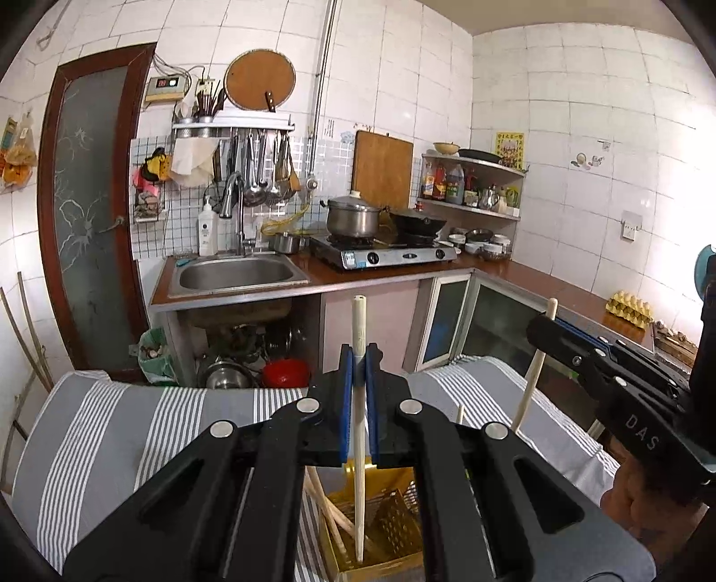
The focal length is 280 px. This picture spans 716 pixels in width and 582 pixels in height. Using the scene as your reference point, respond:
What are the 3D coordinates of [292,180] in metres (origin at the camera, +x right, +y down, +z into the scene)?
(-0.326, -0.528, 1.288)

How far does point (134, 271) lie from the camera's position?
105.7 cm

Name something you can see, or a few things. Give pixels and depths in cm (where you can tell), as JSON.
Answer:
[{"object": "pot", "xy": [354, 217], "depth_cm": 118.4}, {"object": "pale wooden chopstick", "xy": [358, 439]}, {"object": "dark door", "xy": [85, 202]}, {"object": "steel sink", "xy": [235, 273], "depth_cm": 103.0}, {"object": "yellow slotted utensil holder", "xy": [394, 524]}]

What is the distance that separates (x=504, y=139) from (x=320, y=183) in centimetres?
143.5

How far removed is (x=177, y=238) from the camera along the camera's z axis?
1.14 metres

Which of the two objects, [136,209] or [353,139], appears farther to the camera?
[353,139]

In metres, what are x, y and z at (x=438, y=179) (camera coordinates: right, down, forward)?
(0.560, -0.735, 1.765)

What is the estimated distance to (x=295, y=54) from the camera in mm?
1067

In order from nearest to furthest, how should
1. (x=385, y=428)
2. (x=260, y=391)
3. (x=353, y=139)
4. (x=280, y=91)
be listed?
(x=385, y=428) < (x=260, y=391) < (x=280, y=91) < (x=353, y=139)

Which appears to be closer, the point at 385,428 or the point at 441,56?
the point at 385,428

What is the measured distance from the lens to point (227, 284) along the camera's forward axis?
0.94 m

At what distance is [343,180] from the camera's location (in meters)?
1.50

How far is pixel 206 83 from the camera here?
2.959 ft

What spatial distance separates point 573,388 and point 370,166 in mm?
1674

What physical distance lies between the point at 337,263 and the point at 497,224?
1.39 meters

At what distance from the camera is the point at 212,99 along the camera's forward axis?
0.95m

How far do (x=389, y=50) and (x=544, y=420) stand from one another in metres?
2.02

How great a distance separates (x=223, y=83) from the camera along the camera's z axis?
95.6cm
